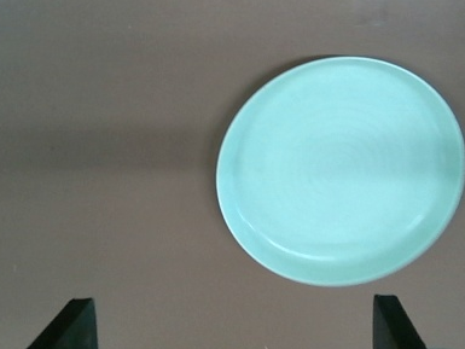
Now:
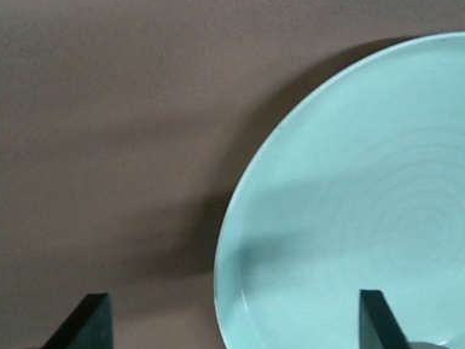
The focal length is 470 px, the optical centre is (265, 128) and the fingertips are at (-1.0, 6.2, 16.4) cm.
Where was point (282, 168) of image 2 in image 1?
[262, 113]
